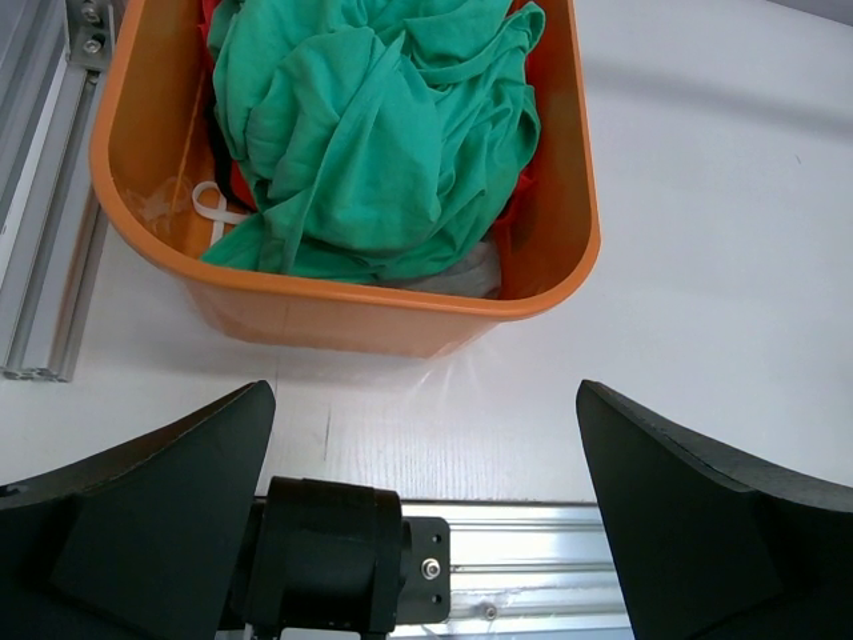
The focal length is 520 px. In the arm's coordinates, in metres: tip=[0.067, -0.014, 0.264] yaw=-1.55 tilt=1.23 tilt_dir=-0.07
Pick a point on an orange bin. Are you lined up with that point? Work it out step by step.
Orange bin: at (149, 139)
Spot straight below the gripper: (346, 464)
Gap right in the image ≈ -0.133 m
Gap up in the image ≈ 0.173 m
Image right, in the arm's axes = (cos(yaw), sin(yaw)) = (cos(-1.55), sin(-1.55)) = (0.021, -1.000)
Image up, in the arm's axes = (-sin(yaw), cos(yaw)) = (1.000, 0.021)
Move = gap right · image right + gap up · image up = -0.133 · (0.021, -1.000) + 0.173 · (1.000, 0.021) = (0.170, 0.137) m
Goal = tip + move = (0.067, -0.014) + (0.170, 0.137) = (0.237, 0.123) m
Distance to move = √(0.170² + 0.137²) = 0.218 m
Lined up (within 0.02 m)? 0.218 ≥ 0.02, so no
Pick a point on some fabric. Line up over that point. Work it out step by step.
Fabric: at (380, 120)
Spot straight below the gripper: (346, 464)
Gap right in the image ≈ -0.003 m
Gap up in the image ≈ 0.176 m
Image right, in the arm's axes = (cos(yaw), sin(yaw)) = (cos(-1.55), sin(-1.55)) = (0.021, -1.000)
Image up, in the arm's axes = (-sin(yaw), cos(yaw)) = (1.000, 0.021)
Move = gap right · image right + gap up · image up = -0.003 · (0.021, -1.000) + 0.176 · (1.000, 0.021) = (0.176, 0.007) m
Goal = tip + move = (0.067, -0.014) + (0.176, 0.007) = (0.243, -0.007) m
Distance to move = √(0.176² + 0.007²) = 0.176 m
Already lined up (within 0.02 m)? 0.176 ≥ 0.02, so no
